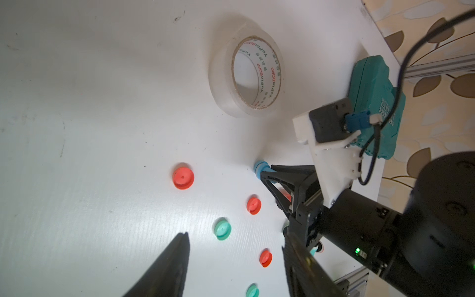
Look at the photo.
| left or right from the fingertips to the tape roll at (246, 67) | right |
| axial distance tip to the red round cap at (183, 175) (mm) | 113 |
| the tape roll at (246, 67) forward offset from the jaw tips along the gripper's axis (mm) | 210 |
| hand lateral shift for the red round cap at (183, 175) (mm; count right as positive) | -68 |
